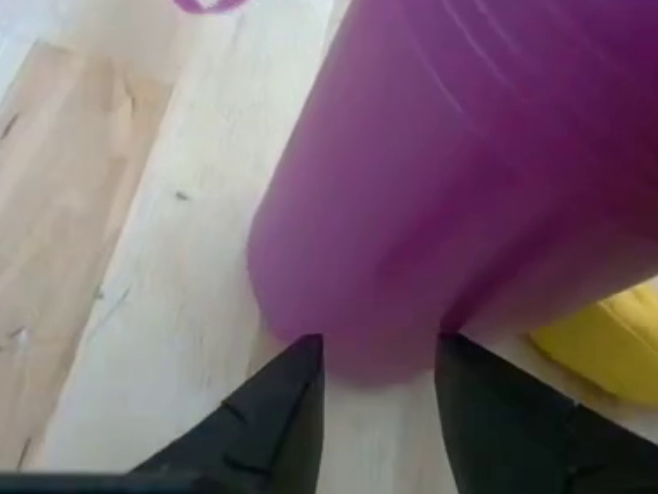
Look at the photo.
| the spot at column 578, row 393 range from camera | 186 millimetres |
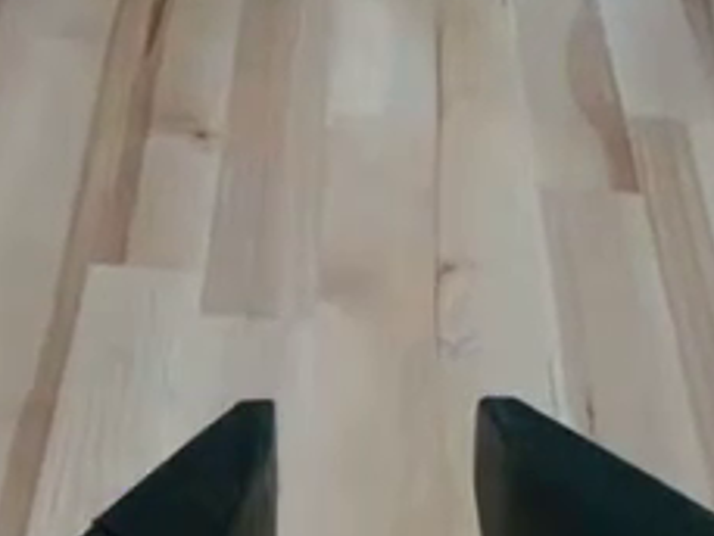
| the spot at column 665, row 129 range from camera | 459 millimetres |
